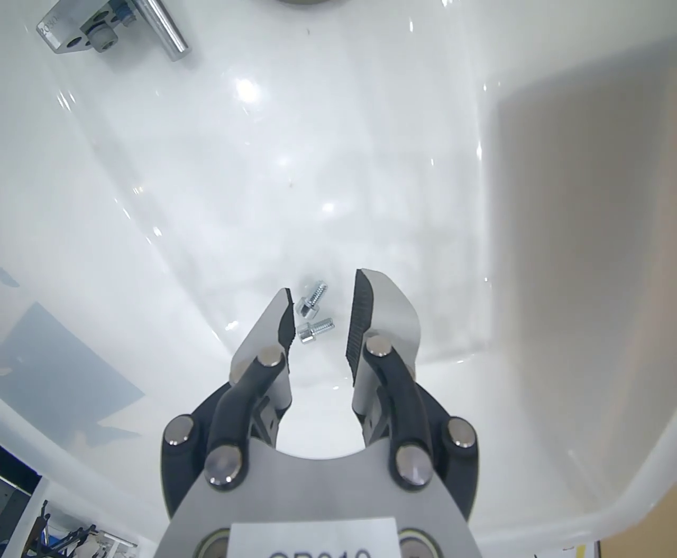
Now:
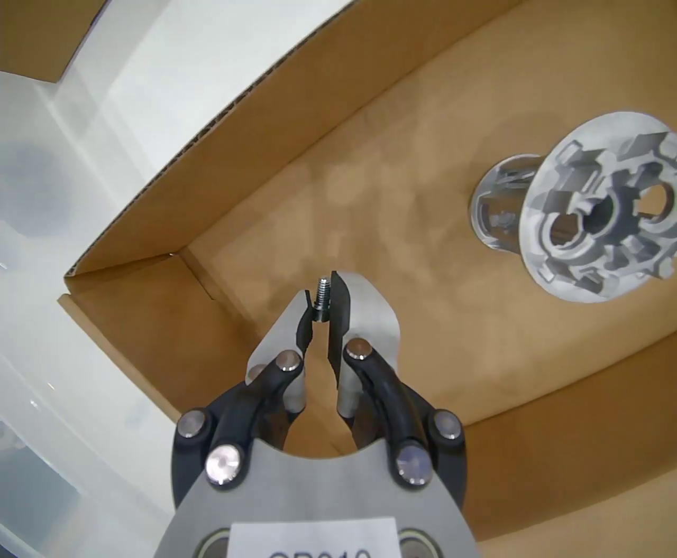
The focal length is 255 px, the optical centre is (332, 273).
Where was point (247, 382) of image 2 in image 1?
on the gripper
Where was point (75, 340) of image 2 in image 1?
[241, 227]
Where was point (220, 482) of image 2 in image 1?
on the gripper
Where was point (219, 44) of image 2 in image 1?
out of view
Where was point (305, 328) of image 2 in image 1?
on the gripper
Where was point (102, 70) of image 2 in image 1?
out of view
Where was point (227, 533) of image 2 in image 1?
on the gripper
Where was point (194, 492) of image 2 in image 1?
on the gripper
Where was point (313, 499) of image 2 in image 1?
on the gripper
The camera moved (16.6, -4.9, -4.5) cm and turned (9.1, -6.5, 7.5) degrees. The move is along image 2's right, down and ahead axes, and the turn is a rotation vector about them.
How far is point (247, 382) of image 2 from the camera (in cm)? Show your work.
Match in image 1: it moves with the camera, so can't triangulate
Estimated depth ≈ 7.8 cm
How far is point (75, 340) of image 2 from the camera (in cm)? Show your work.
Match in image 1: (241, 227)
Lens distortion: too large to triangulate
Estimated depth ≈ 18.8 cm
